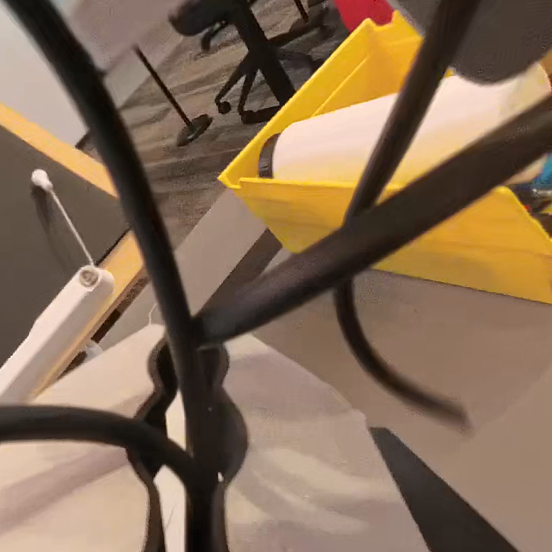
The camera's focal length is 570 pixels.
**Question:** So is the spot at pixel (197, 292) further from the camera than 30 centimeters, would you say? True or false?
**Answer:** True.

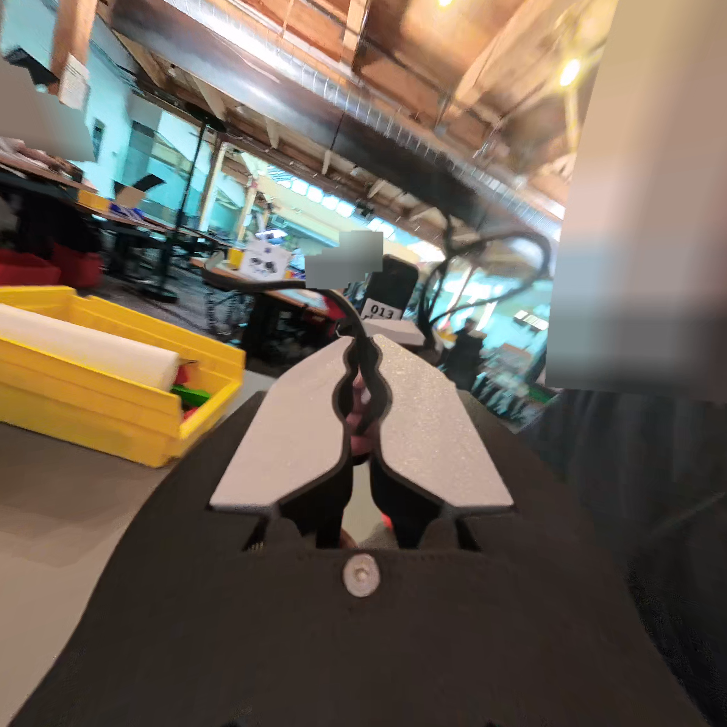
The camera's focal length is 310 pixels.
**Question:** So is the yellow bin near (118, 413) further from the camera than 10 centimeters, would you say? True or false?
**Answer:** True.

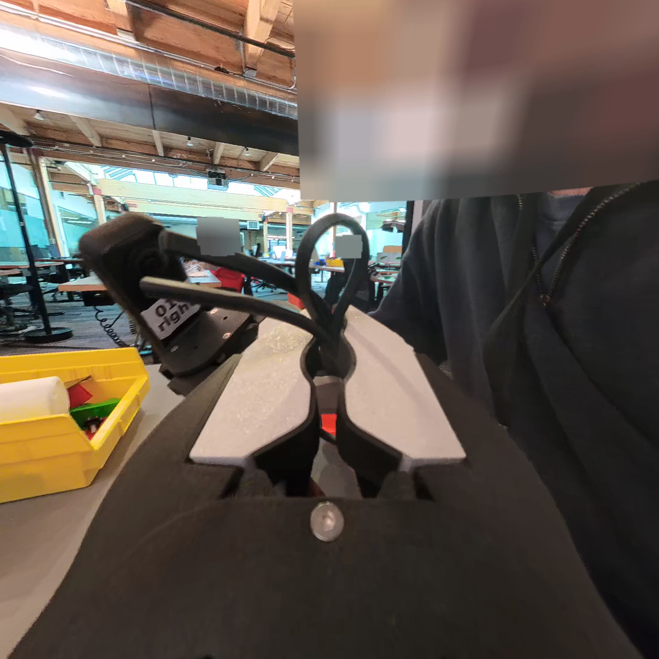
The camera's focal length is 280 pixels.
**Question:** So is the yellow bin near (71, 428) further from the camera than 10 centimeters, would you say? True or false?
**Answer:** True.

